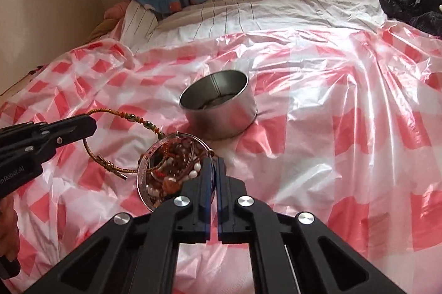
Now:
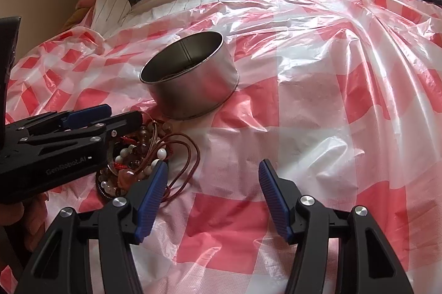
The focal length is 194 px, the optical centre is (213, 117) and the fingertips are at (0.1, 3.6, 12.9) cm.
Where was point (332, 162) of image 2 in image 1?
[319, 181]
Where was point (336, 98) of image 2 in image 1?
[329, 135]
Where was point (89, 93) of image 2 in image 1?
[127, 109]
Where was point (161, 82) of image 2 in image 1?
[197, 111]
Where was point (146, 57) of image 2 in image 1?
[179, 82]
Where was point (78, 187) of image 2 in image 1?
[119, 187]
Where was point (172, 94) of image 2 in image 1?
[205, 121]
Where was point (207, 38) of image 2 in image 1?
[234, 76]
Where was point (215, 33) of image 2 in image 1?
[241, 73]
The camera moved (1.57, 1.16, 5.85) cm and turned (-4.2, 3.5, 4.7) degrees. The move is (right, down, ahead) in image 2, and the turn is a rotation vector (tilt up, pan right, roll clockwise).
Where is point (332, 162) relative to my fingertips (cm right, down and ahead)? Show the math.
Same point in image 1: (319, 181)
Lens distortion: too large to triangulate
Depth ≈ 10.9 cm
Right of the camera ≈ 7.9 cm
Down from the camera ≈ 3.0 cm
Offset = (right, down, depth) − fingertips = (7.9, 3.0, 10.9) − (0.1, 3.6, 12.9) = (7.8, -0.6, -2.0) cm
Between the fingers? no
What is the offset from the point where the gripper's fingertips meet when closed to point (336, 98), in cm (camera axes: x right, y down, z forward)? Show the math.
Same point in image 1: (329, 135)
Lens distortion: large, but it has little effect on this depth
With the camera's turn undone = (329, 135) rotated by (4.2, -3.5, -4.7) degrees = (314, 112)
Disparity in x = 314 − 336 = -22 px
Pixels from centre = 314 − 213 = 101 px
Depth = (focal length × move right − pixels from centre × move ahead) ÷ disparity = (194 × 1.57 − 101 × 5.85) ÷ (-22) = (304.58 − 590.85) ÷ (-22) = -286.27 ÷ (-22) = 13.0 cm
Right of the camera ≈ 9.7 cm
Down from the camera ≈ -1.5 cm
Offset = (right, down, depth) − fingertips = (9.7, -1.5, 13.0) − (0.1, 3.6, 12.9) = (9.6, -5.1, 0.1) cm
Between the fingers? no
